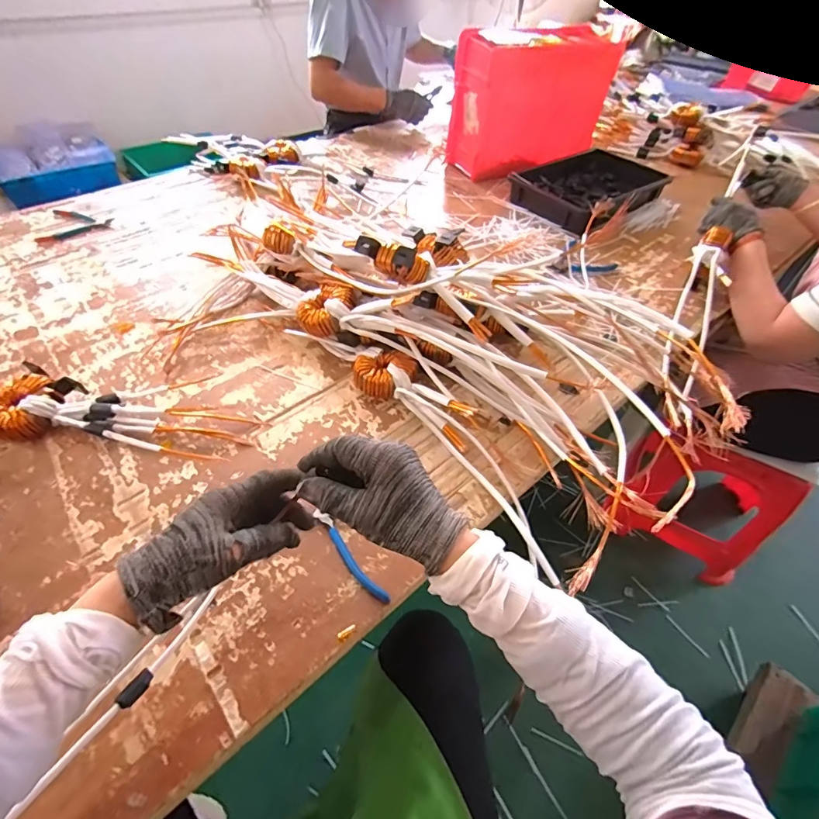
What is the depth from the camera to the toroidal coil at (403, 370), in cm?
65.0
